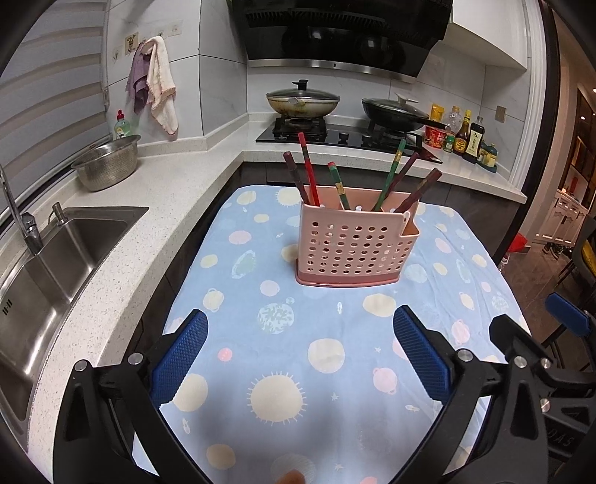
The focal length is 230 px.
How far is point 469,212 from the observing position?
790 millimetres

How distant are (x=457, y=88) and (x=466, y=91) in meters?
0.073

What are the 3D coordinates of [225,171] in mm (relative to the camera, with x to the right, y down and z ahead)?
(-198, -192, 585)

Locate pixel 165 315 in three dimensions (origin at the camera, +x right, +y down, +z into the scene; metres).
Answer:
(-0.226, 0.127, 0.330)

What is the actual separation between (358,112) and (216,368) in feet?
4.253

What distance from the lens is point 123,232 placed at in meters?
0.351

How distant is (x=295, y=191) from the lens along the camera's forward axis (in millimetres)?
564

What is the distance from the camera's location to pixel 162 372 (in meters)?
0.063

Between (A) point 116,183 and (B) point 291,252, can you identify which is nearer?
(B) point 291,252

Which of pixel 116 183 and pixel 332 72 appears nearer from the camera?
pixel 116 183

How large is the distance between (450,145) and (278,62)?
1.013 meters

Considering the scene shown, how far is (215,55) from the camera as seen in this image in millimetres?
599

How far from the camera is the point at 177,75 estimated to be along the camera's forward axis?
0.532 meters

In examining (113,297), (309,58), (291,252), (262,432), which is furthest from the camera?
(309,58)

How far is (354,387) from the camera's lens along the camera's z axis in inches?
9.29

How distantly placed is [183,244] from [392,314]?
1.282ft

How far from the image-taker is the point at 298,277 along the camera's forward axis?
0.364 m
